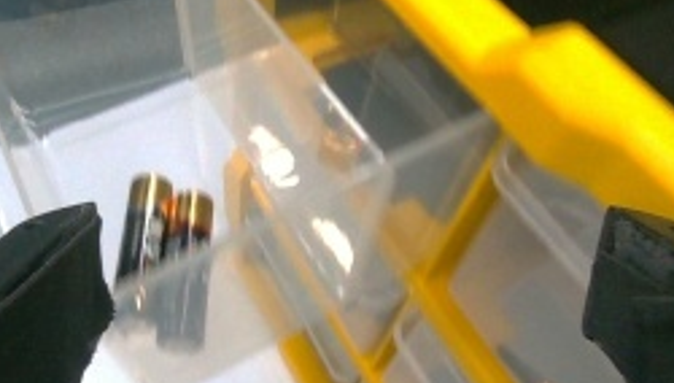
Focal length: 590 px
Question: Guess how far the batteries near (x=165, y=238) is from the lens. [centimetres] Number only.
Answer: 18.1

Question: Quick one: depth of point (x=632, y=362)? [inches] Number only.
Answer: 3.4

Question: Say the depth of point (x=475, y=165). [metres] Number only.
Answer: 0.145

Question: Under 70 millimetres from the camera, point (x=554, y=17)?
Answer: nope

